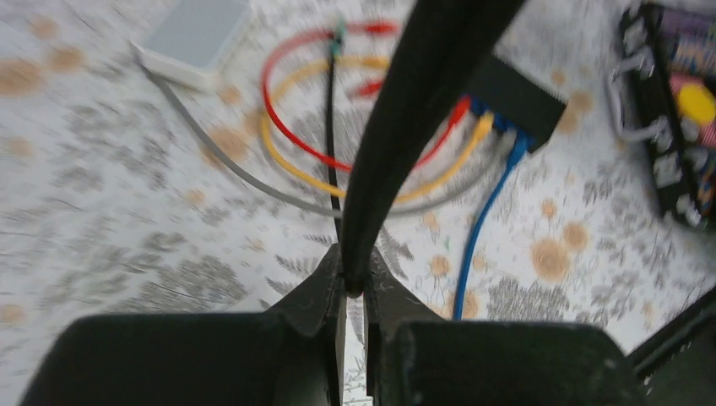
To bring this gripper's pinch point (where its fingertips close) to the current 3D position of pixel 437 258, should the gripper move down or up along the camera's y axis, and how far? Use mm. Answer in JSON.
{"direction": "down", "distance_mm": 28}

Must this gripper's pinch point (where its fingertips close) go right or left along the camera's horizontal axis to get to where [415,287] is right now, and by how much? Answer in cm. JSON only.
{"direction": "right", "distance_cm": 5.1}

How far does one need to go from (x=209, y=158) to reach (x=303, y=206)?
0.306 feet

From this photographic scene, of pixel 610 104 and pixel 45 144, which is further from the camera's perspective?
pixel 610 104

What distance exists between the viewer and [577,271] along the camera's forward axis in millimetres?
356

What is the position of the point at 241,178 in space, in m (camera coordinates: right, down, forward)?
(-0.104, -0.025, 0.320)

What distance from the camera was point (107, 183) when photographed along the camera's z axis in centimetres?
29.6

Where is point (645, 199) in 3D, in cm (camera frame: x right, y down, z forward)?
(31.9, -0.9, 40.1)

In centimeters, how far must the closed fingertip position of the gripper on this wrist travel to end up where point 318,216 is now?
17.7

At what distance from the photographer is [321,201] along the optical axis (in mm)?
327

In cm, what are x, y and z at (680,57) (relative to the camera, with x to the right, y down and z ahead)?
(38.0, -17.7, 42.6)

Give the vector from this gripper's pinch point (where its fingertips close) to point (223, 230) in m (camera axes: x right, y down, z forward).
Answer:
(-0.112, 0.001, 0.153)

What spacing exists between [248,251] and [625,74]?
48.6 cm

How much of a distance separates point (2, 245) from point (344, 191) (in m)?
0.26

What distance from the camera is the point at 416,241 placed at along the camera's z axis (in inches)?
13.10

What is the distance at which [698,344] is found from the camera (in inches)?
13.96

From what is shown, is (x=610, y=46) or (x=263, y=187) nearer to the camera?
(x=263, y=187)

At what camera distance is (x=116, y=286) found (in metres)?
0.27

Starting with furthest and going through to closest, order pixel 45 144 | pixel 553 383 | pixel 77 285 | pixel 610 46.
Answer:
1. pixel 610 46
2. pixel 45 144
3. pixel 77 285
4. pixel 553 383

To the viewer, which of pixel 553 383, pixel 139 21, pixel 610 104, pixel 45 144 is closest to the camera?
pixel 553 383

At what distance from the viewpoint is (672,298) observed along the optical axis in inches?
14.46

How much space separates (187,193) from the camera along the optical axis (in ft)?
1.00

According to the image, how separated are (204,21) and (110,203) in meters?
0.18

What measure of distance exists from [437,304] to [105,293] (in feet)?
0.87

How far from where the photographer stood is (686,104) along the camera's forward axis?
1.381 ft

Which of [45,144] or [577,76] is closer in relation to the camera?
[45,144]

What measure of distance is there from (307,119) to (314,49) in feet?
0.28
